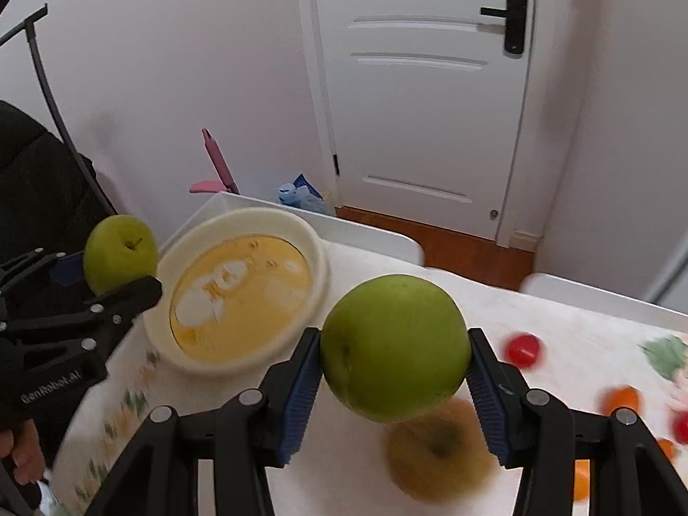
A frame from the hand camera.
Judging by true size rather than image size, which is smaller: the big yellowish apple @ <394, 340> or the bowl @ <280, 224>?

big yellowish apple

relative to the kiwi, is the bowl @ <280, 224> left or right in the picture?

left

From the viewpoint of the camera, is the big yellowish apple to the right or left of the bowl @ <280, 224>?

right

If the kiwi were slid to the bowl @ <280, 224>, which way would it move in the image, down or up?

up

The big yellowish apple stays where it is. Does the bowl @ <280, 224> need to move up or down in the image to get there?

down

